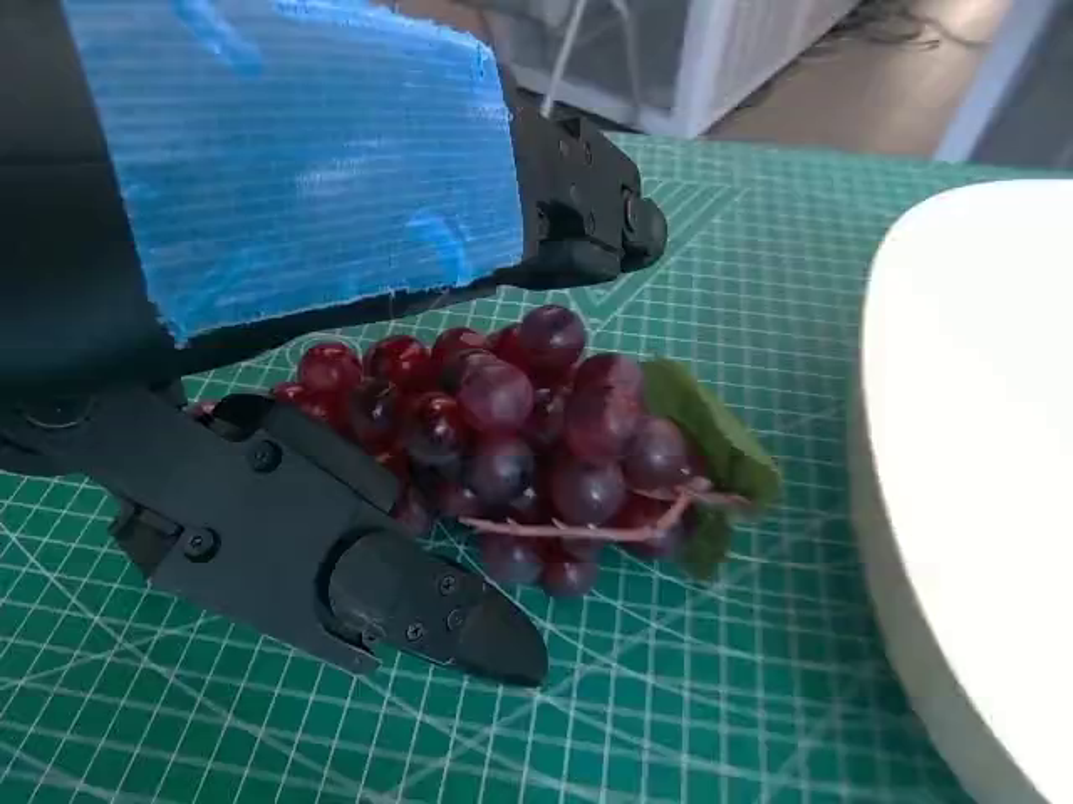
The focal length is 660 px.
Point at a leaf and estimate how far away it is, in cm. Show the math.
Position in the image: (706, 548)
Endpoints: (687, 539), (727, 550)
Apparent size = √((727 − 687)² + (550 − 539)²) = 41 px
Actual size ≈ 1.1 cm
Distance from the camera = focal length × actual size / apparent size = 660 × 1.1 / 41 = 17.7 cm
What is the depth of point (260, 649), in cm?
17.6
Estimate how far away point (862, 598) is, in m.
0.185
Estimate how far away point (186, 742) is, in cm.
16.1
